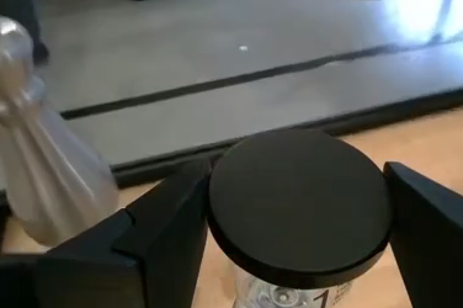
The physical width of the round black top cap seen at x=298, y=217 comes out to 4.2 cm.
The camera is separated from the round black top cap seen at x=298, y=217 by 9.1 cm.
